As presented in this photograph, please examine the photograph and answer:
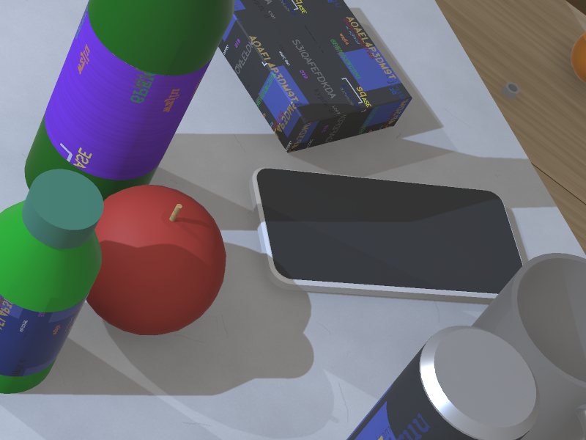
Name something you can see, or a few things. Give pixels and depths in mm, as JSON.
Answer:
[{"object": "box", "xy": [312, 70], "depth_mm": 831}, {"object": "phone", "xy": [382, 236], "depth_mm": 802}]

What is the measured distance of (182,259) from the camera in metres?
0.675

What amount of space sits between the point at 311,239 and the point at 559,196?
1.521 m

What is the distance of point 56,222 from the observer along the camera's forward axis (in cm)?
59.4

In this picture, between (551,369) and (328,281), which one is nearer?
(551,369)

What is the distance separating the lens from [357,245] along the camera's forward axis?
2.597ft

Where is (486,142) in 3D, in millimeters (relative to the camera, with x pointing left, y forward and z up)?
(-113, 890, 45)

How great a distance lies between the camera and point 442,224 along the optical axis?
825mm

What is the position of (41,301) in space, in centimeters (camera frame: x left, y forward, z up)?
(10.2, 61.6, -3.3)

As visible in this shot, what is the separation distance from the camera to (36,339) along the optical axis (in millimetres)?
639

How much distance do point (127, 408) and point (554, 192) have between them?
1637 millimetres

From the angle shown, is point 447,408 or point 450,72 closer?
point 447,408

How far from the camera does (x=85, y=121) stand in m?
0.689

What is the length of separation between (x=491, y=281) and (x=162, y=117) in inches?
8.75

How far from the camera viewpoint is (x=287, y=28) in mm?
844

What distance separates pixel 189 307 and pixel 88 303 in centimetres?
5.9

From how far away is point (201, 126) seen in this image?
2.663 ft

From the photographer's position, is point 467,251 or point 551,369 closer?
point 551,369
